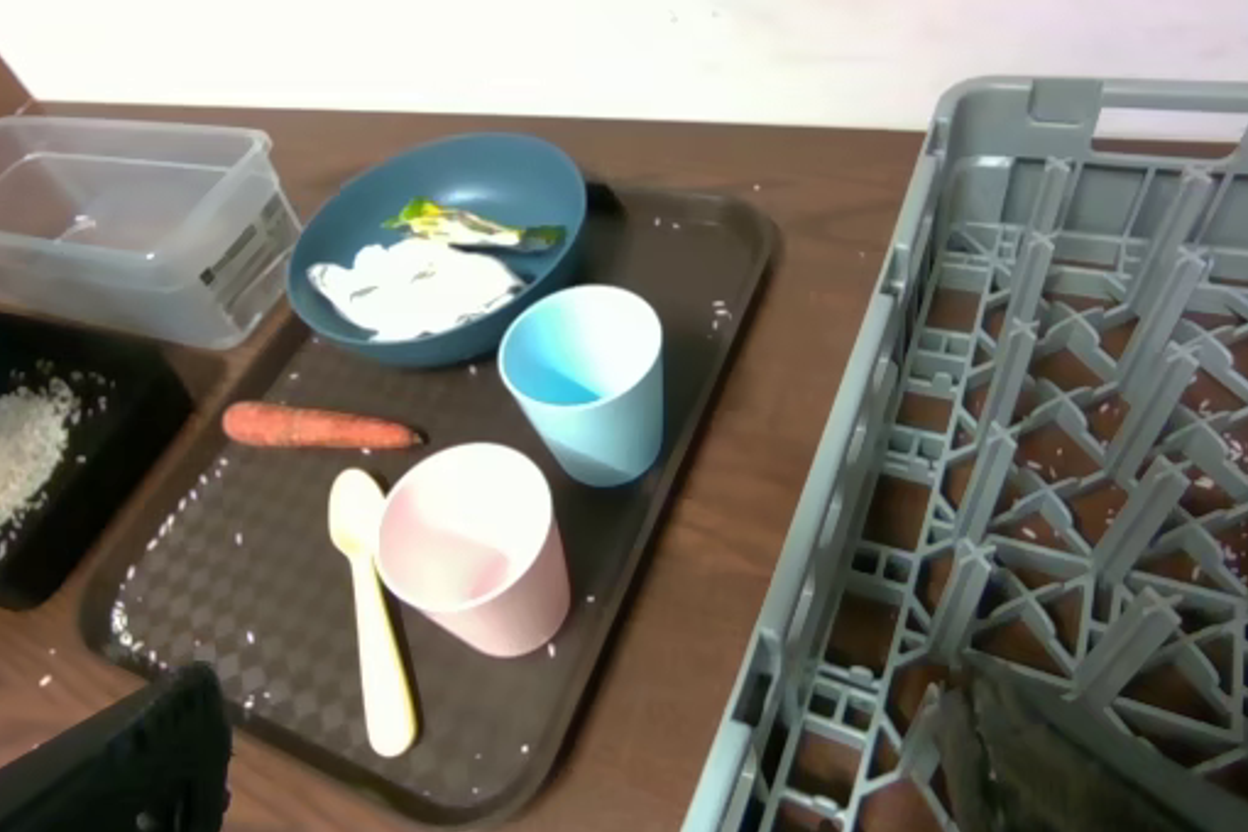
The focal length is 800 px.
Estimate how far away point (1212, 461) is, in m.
0.342
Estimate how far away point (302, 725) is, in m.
0.377
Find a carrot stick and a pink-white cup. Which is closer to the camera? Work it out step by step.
Carrot stick: at (258, 424), depth ≈ 47.0 cm
Pink-white cup: at (468, 559), depth ≈ 36.9 cm
Comparison: 36.9 < 47.0
Closer to the camera: pink-white cup
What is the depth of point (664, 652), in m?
0.361
